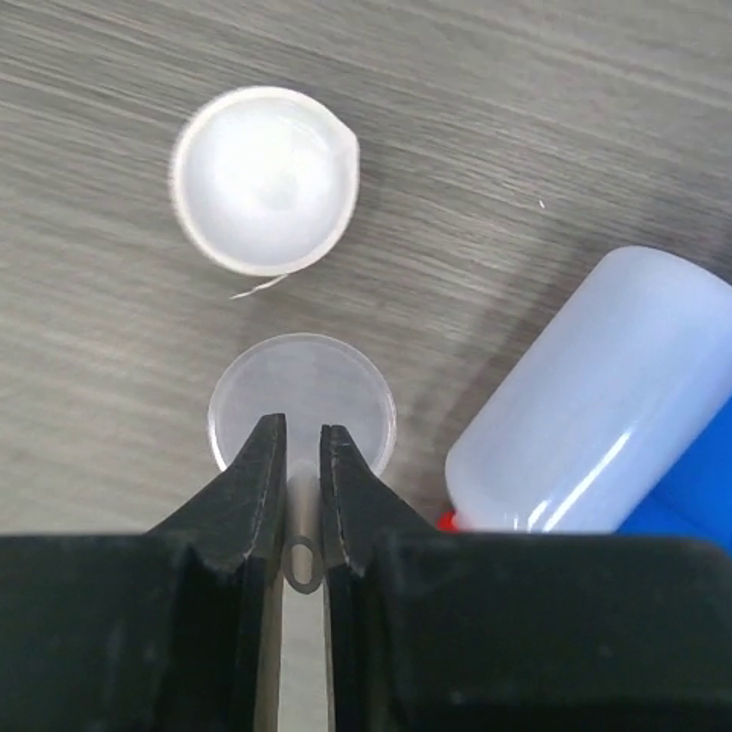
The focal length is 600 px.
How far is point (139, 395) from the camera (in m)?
0.243
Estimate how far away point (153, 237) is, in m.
0.235
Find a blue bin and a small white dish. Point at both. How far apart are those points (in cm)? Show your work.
Blue bin: at (731, 491), depth ≈ 17.5 cm
Small white dish: at (267, 160), depth ≈ 21.5 cm
Difference in the image plane ≈ 17.9 cm
Depth difference = 21.5 - 17.5 = 4.0 cm
Straight-line distance = √(difference in the image plane² + depth difference²) = √(17.9² + 4.0²) = 18.3 cm
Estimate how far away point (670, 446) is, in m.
0.186
